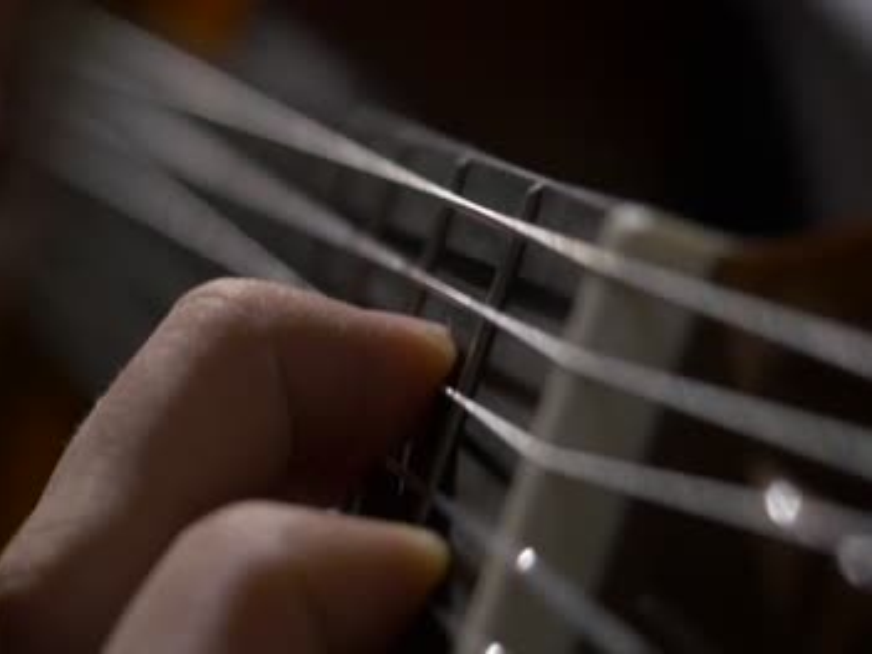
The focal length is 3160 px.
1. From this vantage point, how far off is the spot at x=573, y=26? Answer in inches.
14.5 inches.
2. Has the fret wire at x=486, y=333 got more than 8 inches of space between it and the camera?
Yes.
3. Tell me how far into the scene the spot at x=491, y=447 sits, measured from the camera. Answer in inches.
11.2 inches.
